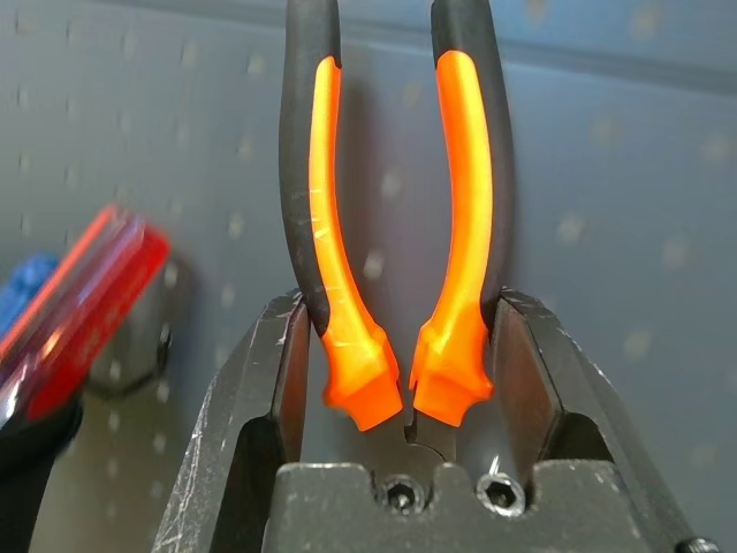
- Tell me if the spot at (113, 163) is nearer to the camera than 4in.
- no
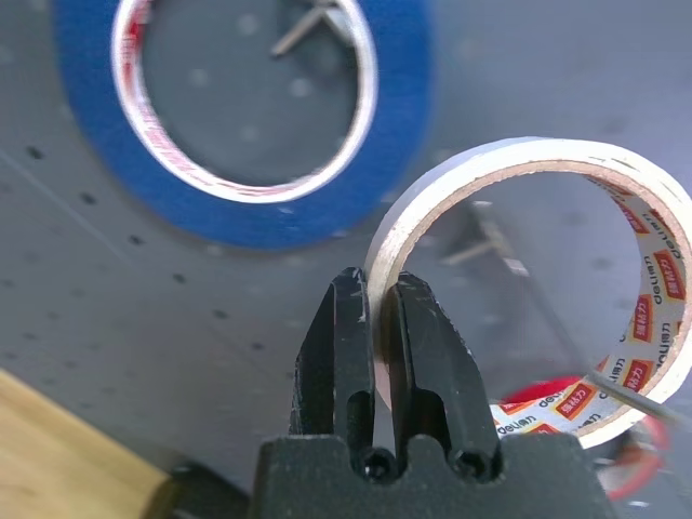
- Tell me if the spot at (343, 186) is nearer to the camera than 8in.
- yes
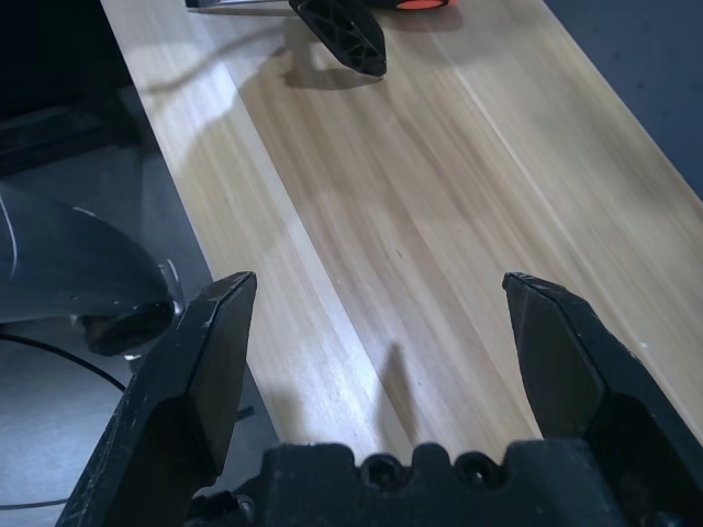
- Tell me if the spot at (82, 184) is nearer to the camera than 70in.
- yes
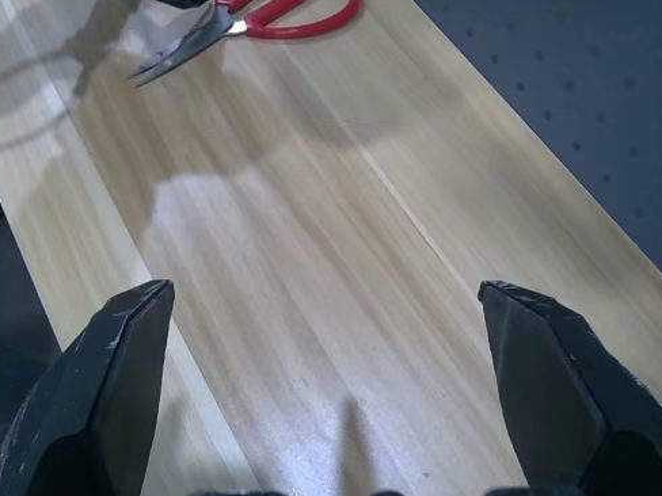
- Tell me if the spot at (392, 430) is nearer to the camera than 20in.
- yes
